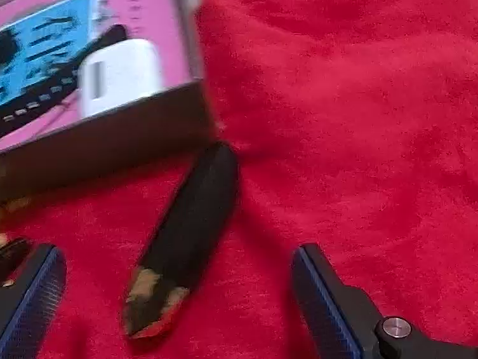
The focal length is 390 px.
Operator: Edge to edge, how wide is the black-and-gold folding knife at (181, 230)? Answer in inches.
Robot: Around 1in.
